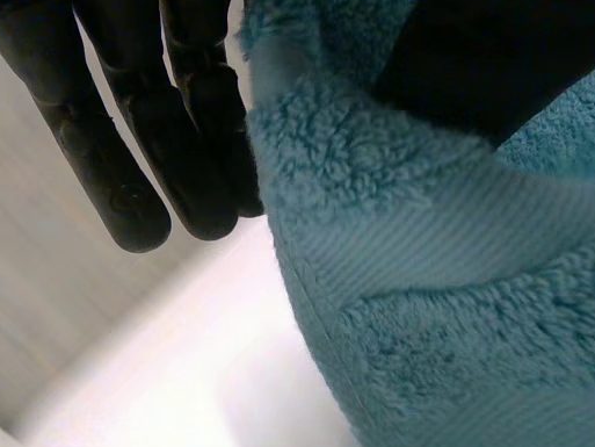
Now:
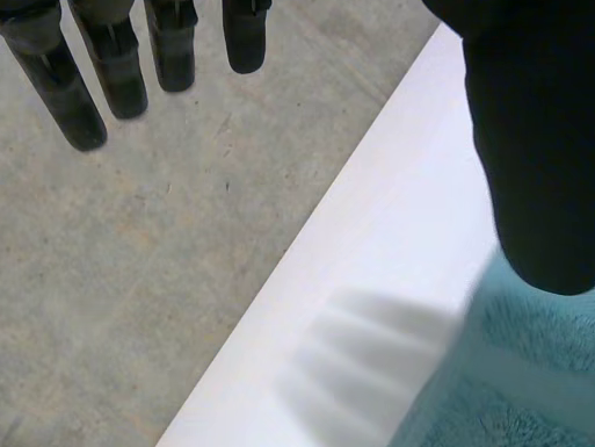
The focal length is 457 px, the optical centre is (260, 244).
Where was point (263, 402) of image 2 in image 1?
[156, 386]
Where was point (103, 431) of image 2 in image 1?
[25, 376]
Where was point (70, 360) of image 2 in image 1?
[7, 314]
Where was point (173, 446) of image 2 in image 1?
[81, 400]
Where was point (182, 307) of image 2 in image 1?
[113, 289]
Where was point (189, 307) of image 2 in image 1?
[119, 290]
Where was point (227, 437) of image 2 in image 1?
[124, 405]
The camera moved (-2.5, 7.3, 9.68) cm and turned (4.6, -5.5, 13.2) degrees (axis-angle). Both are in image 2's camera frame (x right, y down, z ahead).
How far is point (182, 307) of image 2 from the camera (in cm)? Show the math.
Match in image 1: (113, 289)
Lens distortion: small
With the camera's turn undone = (113, 289) rotated by (-4.6, 5.5, -13.2) degrees = (176, 352)
Disparity in y = 352 − 307 = 45 px
Pixels from centre = 352 − 244 = 108 px
Depth = (focal length × move down − pixels from centre × move ahead) ÷ disparity = (457 × 7.3 − 108 × 9.68) ÷ 45 = (3336.1 − 1045.44) ÷ 45 = 2290.66 ÷ 45 = 50.9 cm
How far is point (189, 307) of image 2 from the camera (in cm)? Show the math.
Match in image 1: (119, 290)
Lens distortion: small
With the camera's turn undone = (119, 290) rotated by (-4.6, 5.5, -13.2) degrees = (182, 352)
Disparity in y = 352 − 307 = 45 px
Pixels from centre = 352 − 244 = 108 px
Depth = (focal length × move down − pixels from centre × move ahead) ÷ disparity = (457 × 7.3 − 108 × 9.68) ÷ 45 = (3336.1 − 1045.44) ÷ 45 = 2290.66 ÷ 45 = 50.9 cm
